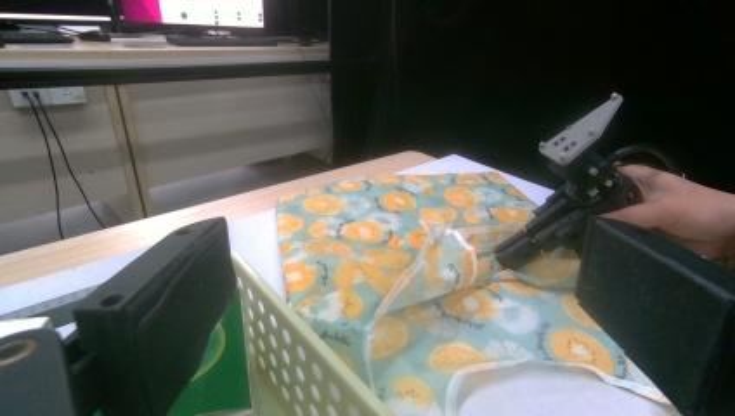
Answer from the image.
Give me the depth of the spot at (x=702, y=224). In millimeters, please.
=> It's roughly 305 millimeters from the lens.
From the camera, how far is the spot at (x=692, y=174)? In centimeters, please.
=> The camera is 80 centimeters from the spot at (x=692, y=174).
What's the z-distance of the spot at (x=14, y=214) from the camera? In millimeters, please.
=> 1157 millimeters.
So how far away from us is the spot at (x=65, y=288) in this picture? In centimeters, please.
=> I'd say 33 centimeters.
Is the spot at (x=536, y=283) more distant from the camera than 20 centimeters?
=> Yes.
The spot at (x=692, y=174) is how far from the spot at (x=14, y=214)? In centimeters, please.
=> Somewhere around 183 centimeters.
